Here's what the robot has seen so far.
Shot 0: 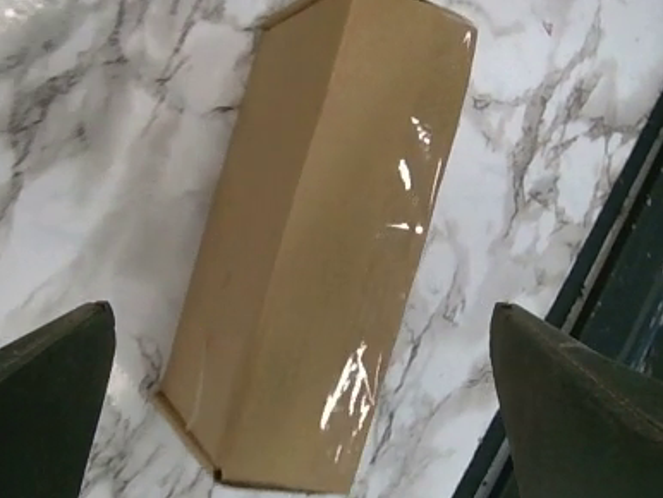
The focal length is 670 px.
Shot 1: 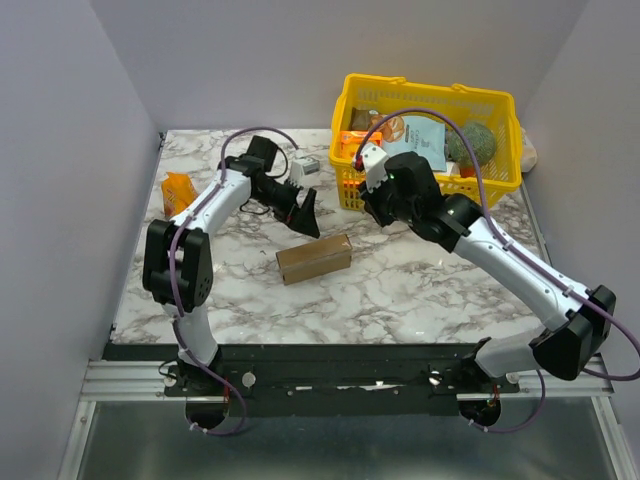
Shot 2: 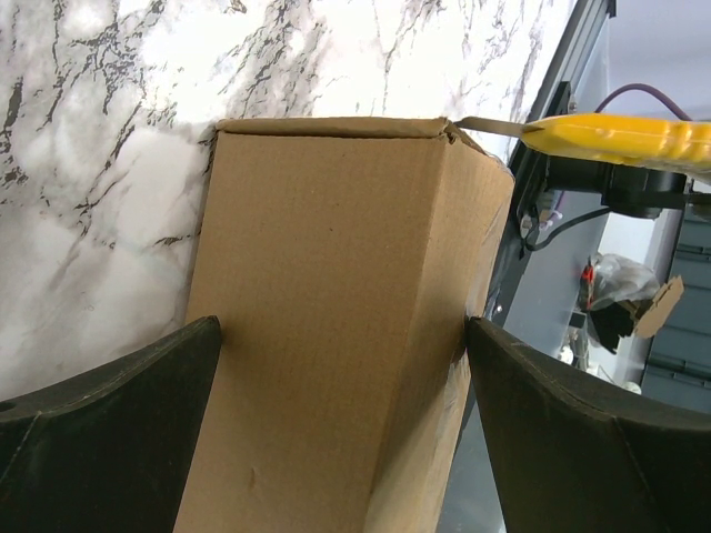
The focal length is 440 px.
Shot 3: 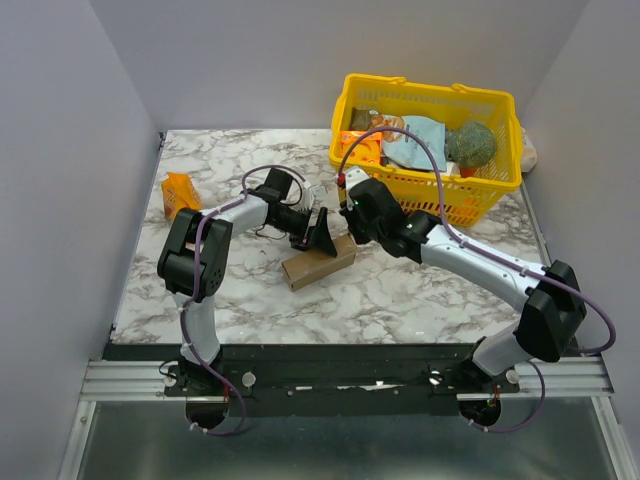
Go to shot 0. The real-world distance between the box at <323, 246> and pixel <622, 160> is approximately 11.7in.
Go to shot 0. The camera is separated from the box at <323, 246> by 9.1in.
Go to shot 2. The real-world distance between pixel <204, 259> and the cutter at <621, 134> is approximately 5.2in.
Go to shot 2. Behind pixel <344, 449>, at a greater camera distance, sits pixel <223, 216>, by 1.4in.
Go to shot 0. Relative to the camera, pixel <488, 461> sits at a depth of 16.5in.
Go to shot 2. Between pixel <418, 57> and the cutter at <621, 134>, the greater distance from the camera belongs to pixel <418, 57>.
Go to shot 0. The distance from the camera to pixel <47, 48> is 10.5in.
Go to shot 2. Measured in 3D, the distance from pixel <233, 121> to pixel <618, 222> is 94.4in.
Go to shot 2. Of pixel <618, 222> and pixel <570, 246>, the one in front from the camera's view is pixel <570, 246>.
